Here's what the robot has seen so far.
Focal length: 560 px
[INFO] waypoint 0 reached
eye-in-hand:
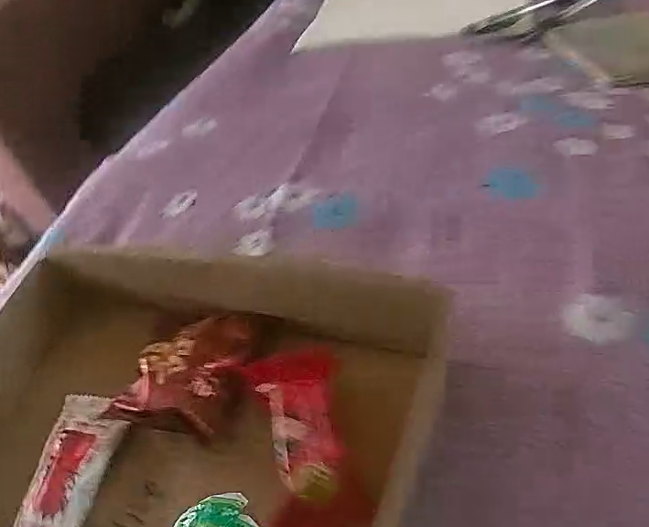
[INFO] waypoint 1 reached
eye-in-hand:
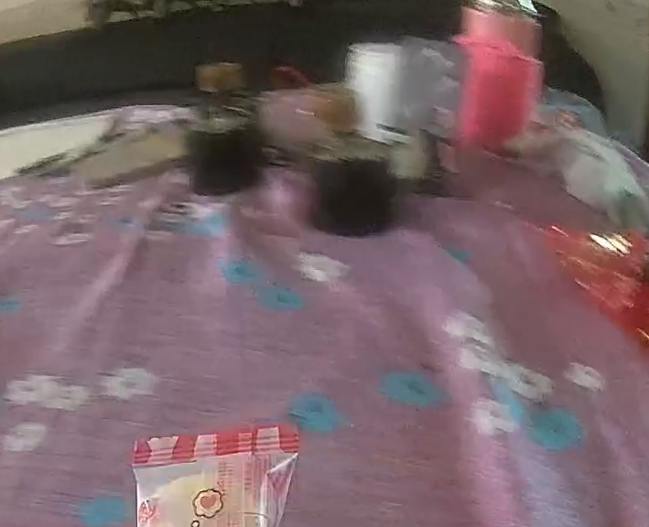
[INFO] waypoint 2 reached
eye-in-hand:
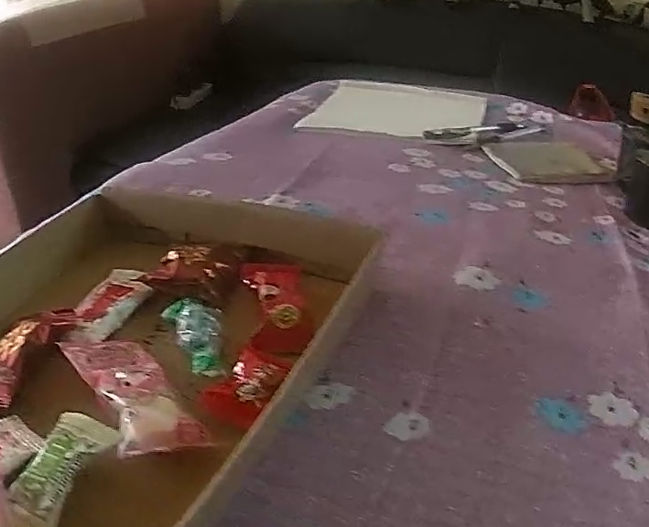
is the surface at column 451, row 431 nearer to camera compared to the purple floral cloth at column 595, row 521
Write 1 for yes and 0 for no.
0
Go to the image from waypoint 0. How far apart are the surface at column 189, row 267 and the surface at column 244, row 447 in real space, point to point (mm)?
77 millimetres
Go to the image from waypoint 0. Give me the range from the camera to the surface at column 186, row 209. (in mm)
310 millimetres
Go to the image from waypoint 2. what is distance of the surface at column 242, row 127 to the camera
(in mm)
596 millimetres
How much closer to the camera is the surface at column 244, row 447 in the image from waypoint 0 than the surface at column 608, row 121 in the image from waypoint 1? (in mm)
1353 millimetres
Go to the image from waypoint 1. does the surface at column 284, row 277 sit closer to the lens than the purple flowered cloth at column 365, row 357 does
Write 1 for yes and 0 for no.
0
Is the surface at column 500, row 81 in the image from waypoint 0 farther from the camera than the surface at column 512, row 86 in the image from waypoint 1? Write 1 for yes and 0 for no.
0
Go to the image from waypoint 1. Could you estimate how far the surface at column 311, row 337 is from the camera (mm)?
277 millimetres
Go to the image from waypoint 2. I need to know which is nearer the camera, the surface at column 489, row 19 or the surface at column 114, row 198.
the surface at column 114, row 198
